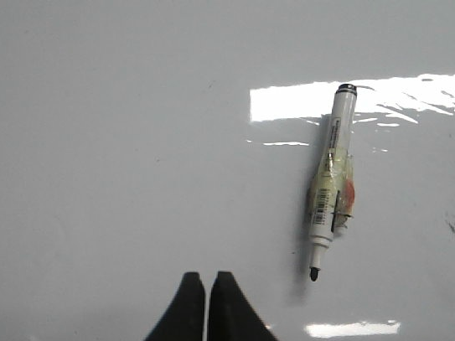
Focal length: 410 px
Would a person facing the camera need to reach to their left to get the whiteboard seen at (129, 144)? no
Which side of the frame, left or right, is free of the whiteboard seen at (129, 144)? right
